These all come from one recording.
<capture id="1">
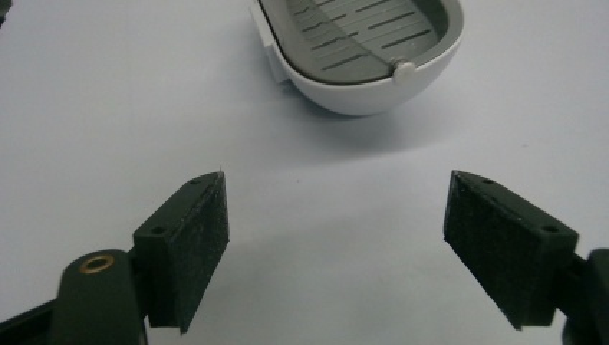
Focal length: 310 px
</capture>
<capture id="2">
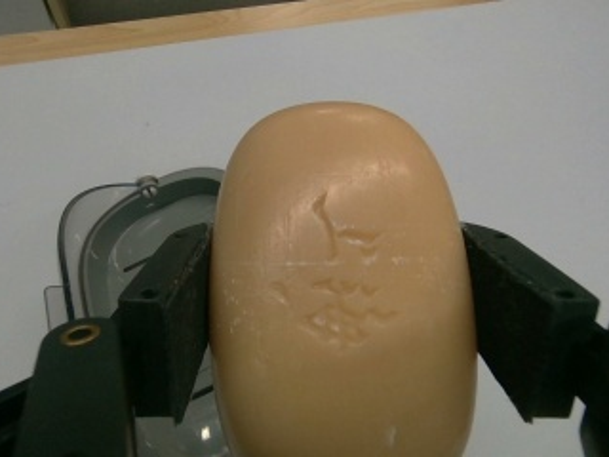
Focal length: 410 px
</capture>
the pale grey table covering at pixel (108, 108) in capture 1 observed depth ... 6.5 in
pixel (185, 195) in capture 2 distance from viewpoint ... 7.7 in
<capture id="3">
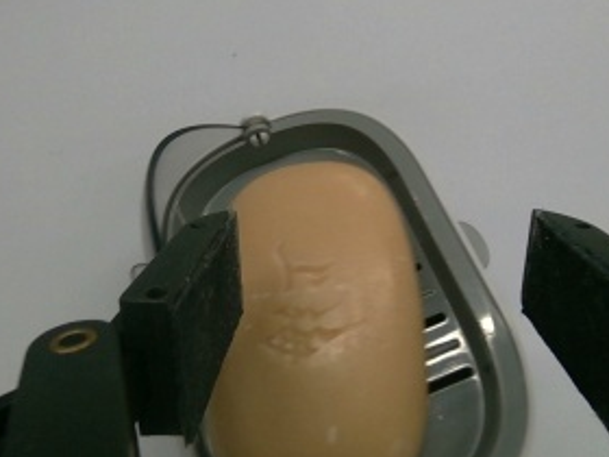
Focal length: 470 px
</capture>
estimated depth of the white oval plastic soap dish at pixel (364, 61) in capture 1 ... 6.1 in
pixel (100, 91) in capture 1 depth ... 6.7 in
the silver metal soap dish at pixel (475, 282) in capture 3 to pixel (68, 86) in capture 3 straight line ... 8.4 in
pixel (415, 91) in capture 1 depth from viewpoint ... 5.6 in
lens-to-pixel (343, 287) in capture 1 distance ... 4.9 in
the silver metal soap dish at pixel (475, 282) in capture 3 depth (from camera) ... 4.8 in
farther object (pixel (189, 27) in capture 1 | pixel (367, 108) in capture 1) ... Pixel (189, 27) in capture 1
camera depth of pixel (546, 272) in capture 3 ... 3.4 in
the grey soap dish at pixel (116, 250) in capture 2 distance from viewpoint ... 7.6 in
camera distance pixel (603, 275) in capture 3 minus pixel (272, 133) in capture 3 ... -3.5 in
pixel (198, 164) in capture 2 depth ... 10.3 in
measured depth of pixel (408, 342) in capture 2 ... 3.0 in
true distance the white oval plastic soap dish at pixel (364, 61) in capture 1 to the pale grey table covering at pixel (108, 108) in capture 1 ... 5.3 in
